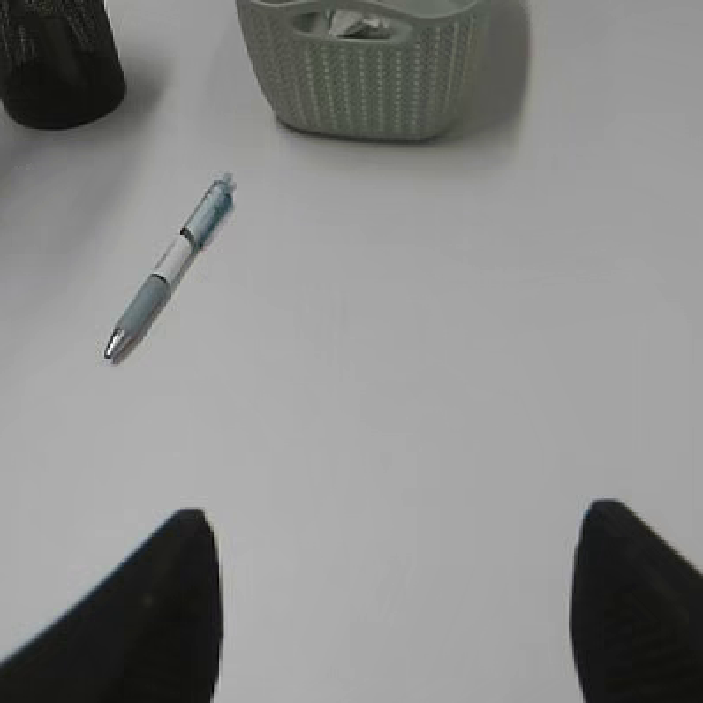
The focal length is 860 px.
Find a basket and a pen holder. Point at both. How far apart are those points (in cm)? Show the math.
Basket: pixel (400, 87), depth: about 49.9 cm
Pen holder: pixel (50, 57), depth: about 51.2 cm
Difference across the image: about 20.6 cm
Depth difference = 51.2 - 49.9 = 1.3 cm
Distance = sqrt(difference across the image^2 + depth difference^2) = sqrt(20.6^2 + 1.3^2) = 20.6 cm
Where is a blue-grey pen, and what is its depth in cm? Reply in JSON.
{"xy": [196, 234], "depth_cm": 47.9}
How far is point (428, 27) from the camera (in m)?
0.468
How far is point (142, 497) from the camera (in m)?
0.383
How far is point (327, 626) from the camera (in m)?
0.347
